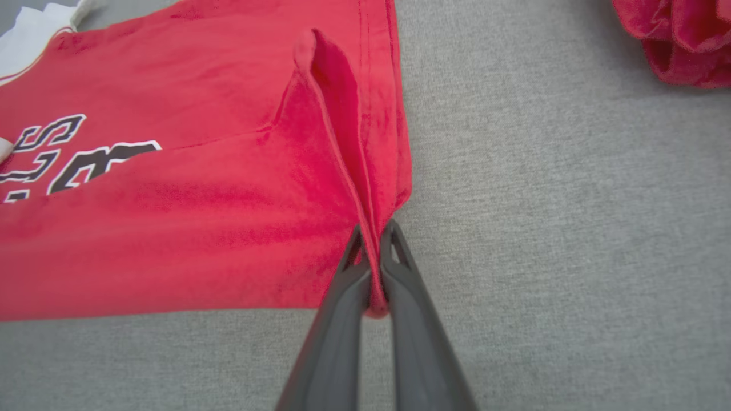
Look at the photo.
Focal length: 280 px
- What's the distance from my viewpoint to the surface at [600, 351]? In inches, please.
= 5
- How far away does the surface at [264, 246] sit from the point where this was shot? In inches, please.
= 5
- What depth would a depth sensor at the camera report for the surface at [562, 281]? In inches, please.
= 5
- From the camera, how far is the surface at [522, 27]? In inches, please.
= 6
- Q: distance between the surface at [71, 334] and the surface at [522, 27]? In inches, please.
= 13
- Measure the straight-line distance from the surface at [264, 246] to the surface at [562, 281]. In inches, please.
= 6
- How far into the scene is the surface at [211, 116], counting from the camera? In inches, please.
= 7
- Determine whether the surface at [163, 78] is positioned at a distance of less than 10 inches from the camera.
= Yes
